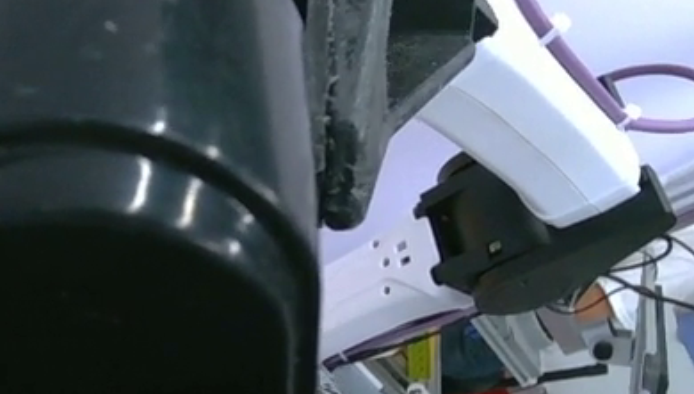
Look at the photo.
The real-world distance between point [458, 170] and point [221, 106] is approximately forty-six centimetres.
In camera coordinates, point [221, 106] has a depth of five centimetres.
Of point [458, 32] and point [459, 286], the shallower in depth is point [458, 32].
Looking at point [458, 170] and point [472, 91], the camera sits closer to point [472, 91].
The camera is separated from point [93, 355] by five centimetres.
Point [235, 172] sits four centimetres from the camera.
